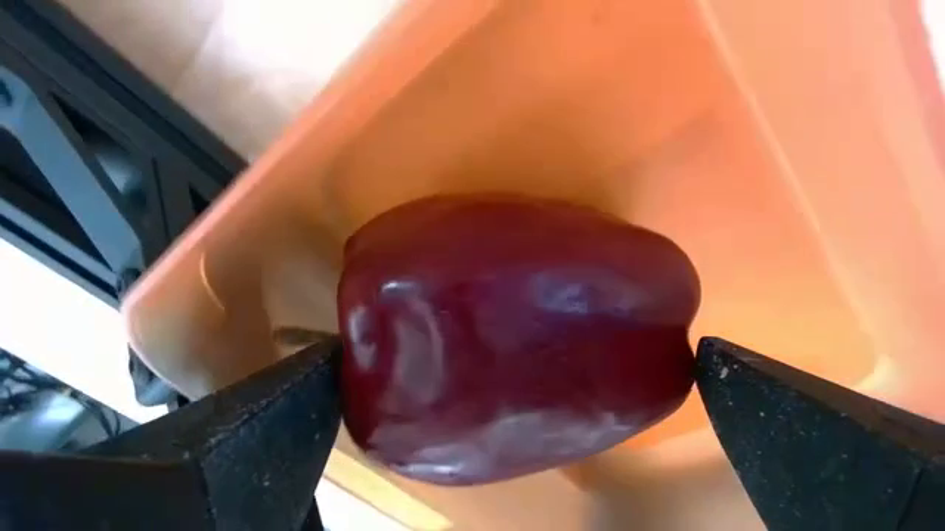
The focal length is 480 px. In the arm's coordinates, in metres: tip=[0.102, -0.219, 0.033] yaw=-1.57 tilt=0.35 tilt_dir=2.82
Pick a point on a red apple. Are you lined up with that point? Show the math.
Red apple: pixel (517, 332)
Where the gripper would land: (521, 354)
Error right in the picture ≈ -0.001 m
Error up in the picture ≈ 0.016 m
Picture right, in the arm's axes = (cos(yaw), sin(yaw)) = (cos(-1.57), sin(-1.57)) = (0.001, -1.000)
Picture up, in the arm's axes = (-sin(yaw), cos(yaw)) = (1.000, 0.001)
Move = error right * picture right + error up * picture up = -0.001 * (0.001, -1.000) + 0.016 * (1.000, 0.001) = (0.016, 0.001) m
New position = tip + move = (0.102, -0.219) + (0.016, 0.001) = (0.118, -0.218) m
Length of the move = sqrt(0.016^2 + 0.001^2) = 0.016 m
Lined up (within 0.02 m)? 0.016 < 0.02, so yes
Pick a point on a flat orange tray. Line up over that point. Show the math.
Flat orange tray: pixel (709, 134)
Where the gripper would land: (521, 354)
Error right in the picture ≈ 0.047 m
Error up in the picture ≈ 0.032 m
Picture right, in the arm's axes = (cos(yaw), sin(yaw)) = (cos(-1.57), sin(-1.57)) = (0.001, -1.000)
Picture up, in the arm's axes = (-sin(yaw), cos(yaw)) = (1.000, 0.001)
Move = error right * picture right + error up * picture up = 0.047 * (0.001, -1.000) + 0.032 * (1.000, 0.001) = (0.032, -0.047) m
New position = tip + move = (0.102, -0.219) + (0.032, -0.047) = (0.134, -0.266) m
Length of the move = sqrt(0.032^2 + (-0.047)^2) = 0.057 m
Already lined up (within 0.02 m)? 0.057 >= 0.02, so no
